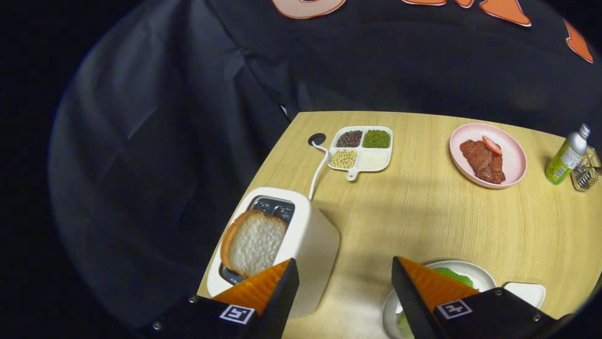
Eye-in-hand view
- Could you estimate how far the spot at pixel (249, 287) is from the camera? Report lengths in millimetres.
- 100 millimetres
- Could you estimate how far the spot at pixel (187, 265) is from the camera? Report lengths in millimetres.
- 724 millimetres
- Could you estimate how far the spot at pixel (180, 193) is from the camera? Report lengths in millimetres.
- 756 millimetres
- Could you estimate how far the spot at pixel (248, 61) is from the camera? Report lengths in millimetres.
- 774 millimetres
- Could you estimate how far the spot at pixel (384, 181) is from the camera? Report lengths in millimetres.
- 424 millimetres
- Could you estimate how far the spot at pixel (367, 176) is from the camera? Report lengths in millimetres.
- 452 millimetres
